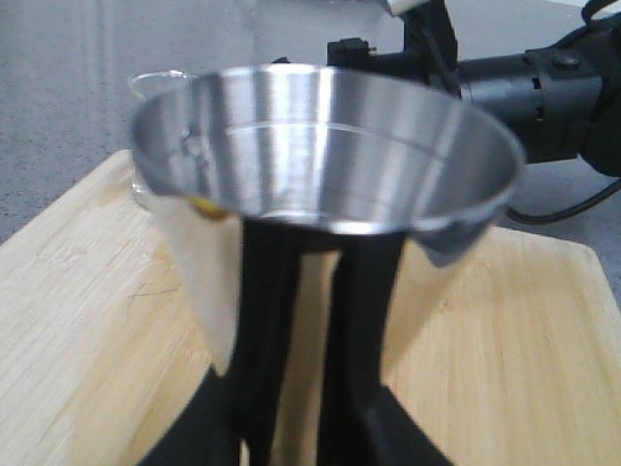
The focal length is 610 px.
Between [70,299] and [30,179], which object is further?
[30,179]

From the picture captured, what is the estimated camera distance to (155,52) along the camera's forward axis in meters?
0.589

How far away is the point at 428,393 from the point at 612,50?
7.66 inches

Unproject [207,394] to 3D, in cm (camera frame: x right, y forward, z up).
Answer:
(-1.4, 8.4, -2.2)

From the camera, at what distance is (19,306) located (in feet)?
0.778

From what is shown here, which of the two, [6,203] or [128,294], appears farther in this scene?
[6,203]

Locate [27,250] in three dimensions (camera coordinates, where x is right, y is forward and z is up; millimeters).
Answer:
(-124, 267, -8)

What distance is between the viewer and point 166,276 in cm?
26.5

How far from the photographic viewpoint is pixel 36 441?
0.615 ft

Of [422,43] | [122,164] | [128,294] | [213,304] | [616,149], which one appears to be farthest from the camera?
[122,164]

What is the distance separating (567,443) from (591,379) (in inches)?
1.55

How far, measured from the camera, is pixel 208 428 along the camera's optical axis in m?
0.079

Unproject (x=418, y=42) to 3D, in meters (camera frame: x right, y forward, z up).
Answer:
(0.051, 0.289, 0.089)

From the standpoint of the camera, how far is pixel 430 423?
217 millimetres

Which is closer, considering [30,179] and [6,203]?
[6,203]

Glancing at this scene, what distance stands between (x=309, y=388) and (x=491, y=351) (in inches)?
7.71

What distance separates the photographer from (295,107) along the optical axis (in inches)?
4.55

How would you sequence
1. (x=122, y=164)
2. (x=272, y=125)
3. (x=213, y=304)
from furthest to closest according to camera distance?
(x=122, y=164) → (x=272, y=125) → (x=213, y=304)

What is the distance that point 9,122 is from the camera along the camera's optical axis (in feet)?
1.357

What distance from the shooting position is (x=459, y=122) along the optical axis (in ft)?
0.359

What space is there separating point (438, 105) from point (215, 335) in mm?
60
